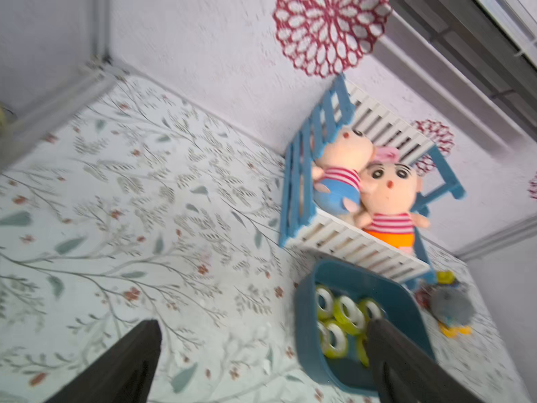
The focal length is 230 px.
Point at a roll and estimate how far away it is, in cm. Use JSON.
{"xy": [350, 318], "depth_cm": 38.1}
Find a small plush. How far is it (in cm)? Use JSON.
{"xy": [347, 155], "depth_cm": 44.2}
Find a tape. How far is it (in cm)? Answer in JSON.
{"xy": [327, 294], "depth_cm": 40.0}
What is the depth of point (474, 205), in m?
0.685
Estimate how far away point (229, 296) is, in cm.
32.4
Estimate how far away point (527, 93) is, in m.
0.445
